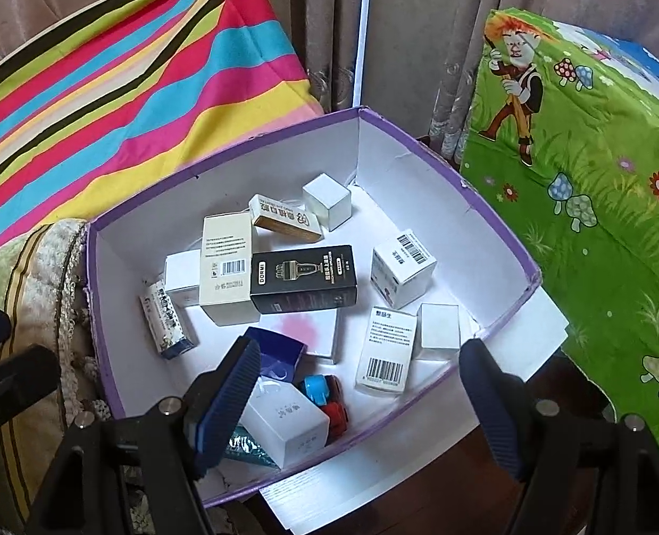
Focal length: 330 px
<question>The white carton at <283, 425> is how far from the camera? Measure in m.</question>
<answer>0.199 m</answer>
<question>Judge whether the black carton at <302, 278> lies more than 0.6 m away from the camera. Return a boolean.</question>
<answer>false</answer>
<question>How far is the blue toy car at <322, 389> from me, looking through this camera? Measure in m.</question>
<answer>0.236 m</answer>
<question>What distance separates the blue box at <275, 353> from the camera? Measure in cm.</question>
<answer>24.1 cm</answer>
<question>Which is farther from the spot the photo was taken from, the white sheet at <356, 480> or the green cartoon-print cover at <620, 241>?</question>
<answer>the green cartoon-print cover</answer>
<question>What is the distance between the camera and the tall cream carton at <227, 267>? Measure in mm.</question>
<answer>281 mm</answer>
